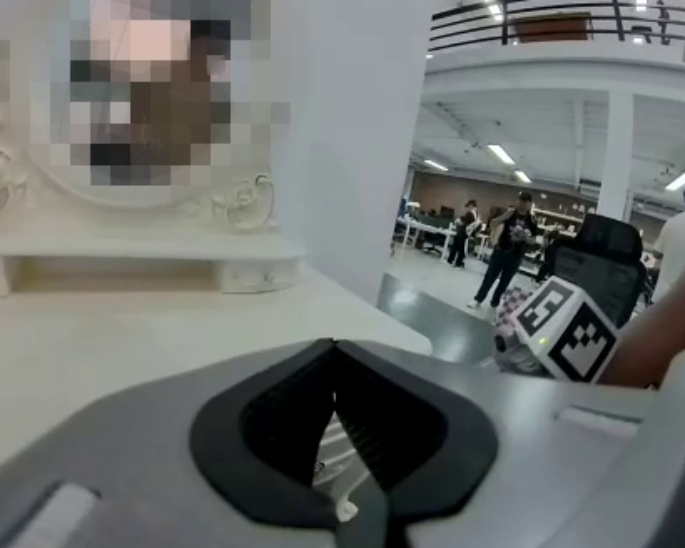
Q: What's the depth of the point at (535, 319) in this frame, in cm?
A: 19 centimeters.
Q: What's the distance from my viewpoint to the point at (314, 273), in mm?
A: 730 millimeters.
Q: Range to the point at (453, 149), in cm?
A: 475 centimeters.
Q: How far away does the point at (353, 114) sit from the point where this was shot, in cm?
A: 68 centimeters.
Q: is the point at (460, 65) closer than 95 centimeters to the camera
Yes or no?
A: No.
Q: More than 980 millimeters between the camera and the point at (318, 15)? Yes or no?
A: No.
